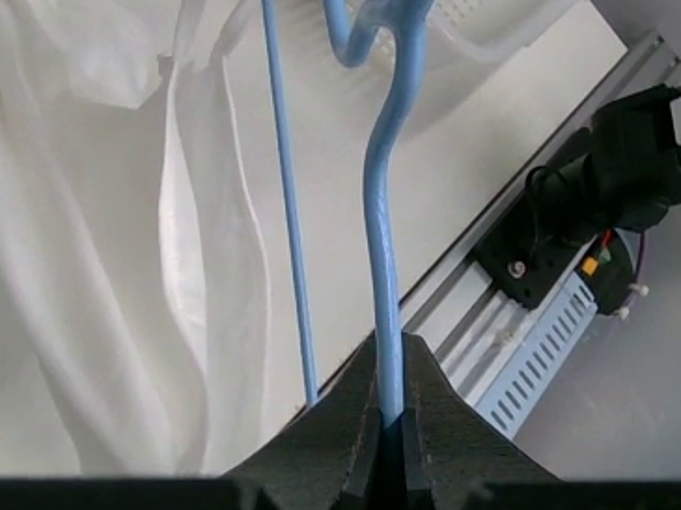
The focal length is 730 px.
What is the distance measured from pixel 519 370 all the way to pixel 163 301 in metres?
0.337

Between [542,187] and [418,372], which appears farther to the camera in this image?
[542,187]

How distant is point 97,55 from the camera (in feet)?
1.571

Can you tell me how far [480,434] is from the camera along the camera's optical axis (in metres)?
0.090

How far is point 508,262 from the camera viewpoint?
56.9cm

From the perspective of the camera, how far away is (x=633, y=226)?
1.743 ft

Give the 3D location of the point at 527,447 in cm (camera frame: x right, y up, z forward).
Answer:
(13.9, -14.3, 53.5)

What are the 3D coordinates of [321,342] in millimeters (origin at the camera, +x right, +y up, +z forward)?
(-12, -58, 490)

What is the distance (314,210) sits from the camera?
0.518m

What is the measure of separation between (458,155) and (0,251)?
38.2cm

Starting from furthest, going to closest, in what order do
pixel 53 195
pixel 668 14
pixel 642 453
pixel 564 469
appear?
pixel 668 14 > pixel 642 453 > pixel 564 469 > pixel 53 195

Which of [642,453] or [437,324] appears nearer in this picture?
[437,324]

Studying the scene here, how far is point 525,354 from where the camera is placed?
1.838 ft

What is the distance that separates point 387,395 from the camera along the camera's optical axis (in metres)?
0.105

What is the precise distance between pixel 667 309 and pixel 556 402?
17.3cm

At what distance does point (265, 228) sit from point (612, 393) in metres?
0.320

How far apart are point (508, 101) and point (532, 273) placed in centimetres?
16.5

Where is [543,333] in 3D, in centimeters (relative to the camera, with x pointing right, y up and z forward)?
(16.3, -6.3, 57.6)

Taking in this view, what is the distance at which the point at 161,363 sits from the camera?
28.9 centimetres

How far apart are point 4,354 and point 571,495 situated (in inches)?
16.48

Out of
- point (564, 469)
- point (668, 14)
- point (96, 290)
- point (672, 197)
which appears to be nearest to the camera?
point (96, 290)

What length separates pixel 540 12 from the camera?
1.785 feet

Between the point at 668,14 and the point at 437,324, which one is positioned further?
the point at 668,14
